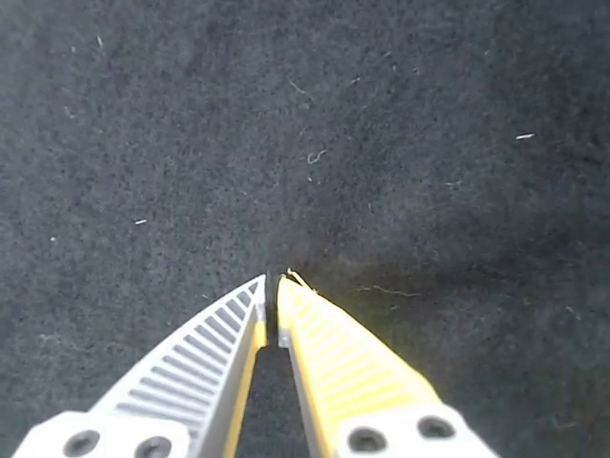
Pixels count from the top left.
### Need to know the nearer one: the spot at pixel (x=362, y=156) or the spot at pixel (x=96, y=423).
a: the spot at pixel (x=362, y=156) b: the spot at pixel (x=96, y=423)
b

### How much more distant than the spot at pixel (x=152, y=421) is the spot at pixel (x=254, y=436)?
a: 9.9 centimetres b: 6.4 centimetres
b

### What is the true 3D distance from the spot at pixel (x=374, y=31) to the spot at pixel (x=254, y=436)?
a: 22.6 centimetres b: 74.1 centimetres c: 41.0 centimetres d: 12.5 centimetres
d

